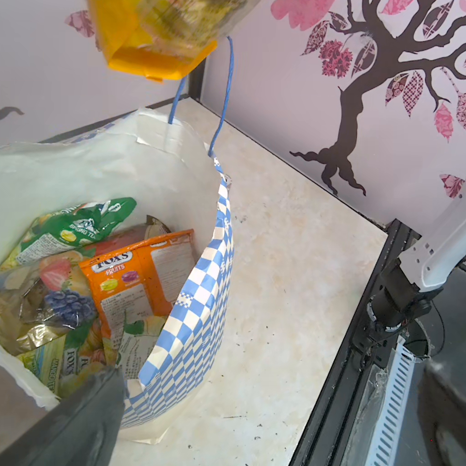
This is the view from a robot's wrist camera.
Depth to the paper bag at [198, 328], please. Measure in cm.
24.7
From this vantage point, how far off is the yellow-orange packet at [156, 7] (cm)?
15.7
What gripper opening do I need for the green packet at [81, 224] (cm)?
4.7
